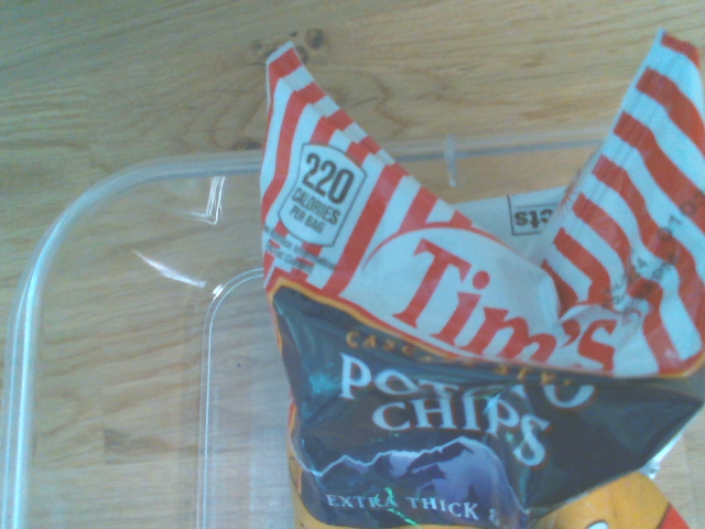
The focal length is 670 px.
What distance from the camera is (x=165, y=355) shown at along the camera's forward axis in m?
0.247

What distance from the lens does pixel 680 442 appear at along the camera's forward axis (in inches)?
8.45

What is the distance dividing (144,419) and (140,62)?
0.455ft

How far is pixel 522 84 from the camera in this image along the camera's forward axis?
9.43 inches

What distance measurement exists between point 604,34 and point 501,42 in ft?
0.115

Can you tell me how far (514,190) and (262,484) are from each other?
0.135 meters

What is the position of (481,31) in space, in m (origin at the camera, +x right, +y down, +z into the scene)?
(0.047, -0.083, 0.245)

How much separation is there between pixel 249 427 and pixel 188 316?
0.152 feet

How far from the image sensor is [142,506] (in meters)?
0.240

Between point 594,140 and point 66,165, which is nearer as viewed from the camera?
point 594,140

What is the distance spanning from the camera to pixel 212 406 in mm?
241

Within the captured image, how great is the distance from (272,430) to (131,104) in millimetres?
138

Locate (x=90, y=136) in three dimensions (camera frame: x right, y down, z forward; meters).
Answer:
(-0.104, -0.048, 0.266)

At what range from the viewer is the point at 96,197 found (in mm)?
192

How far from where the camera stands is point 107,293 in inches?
10.03

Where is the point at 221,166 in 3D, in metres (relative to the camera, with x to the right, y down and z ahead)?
(-0.039, -0.027, 0.198)

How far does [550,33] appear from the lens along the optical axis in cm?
24.1

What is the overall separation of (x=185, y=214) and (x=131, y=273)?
0.100ft

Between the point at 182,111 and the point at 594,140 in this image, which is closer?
the point at 594,140

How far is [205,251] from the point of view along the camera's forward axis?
0.251 meters
